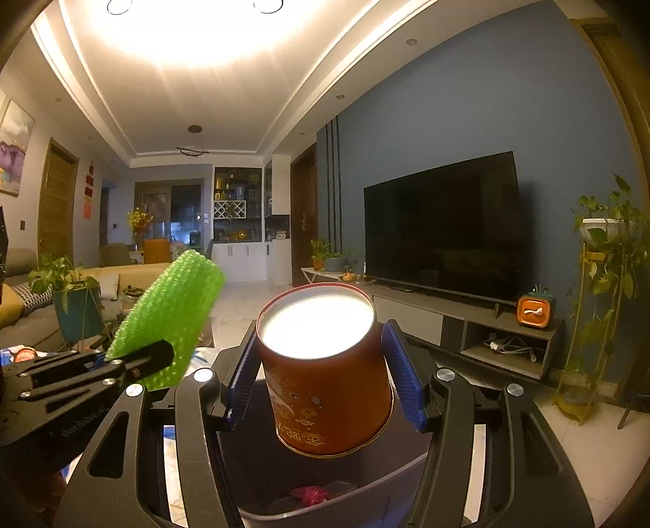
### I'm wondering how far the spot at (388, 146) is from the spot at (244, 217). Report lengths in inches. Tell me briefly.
The spot at (388, 146) lies at a distance from the spot at (244, 217) of about 134.0 in.

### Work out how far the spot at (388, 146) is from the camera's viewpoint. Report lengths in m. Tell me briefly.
In camera coordinates, the spot at (388, 146) has a depth of 2.037 m.

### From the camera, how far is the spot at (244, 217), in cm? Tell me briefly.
The depth of the spot at (244, 217) is 467.4 cm.

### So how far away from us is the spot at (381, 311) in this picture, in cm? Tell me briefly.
The spot at (381, 311) has a depth from the camera of 170.8 cm.

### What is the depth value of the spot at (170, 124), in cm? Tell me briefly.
In camera coordinates, the spot at (170, 124) has a depth of 273.0 cm.

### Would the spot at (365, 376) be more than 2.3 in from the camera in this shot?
Yep

